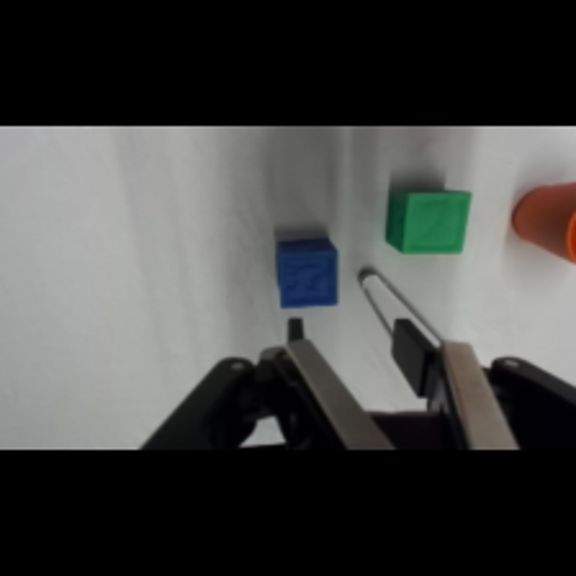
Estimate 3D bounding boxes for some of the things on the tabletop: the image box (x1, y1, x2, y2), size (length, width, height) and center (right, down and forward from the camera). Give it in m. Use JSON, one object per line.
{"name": "green cube block", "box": [386, 190, 471, 255], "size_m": [0.060, 0.054, 0.052], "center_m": [0.129, -0.065, 0.301]}
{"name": "blue cube block", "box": [278, 239, 339, 309], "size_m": [0.059, 0.057, 0.051], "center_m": [0.018, -0.018, 0.314]}

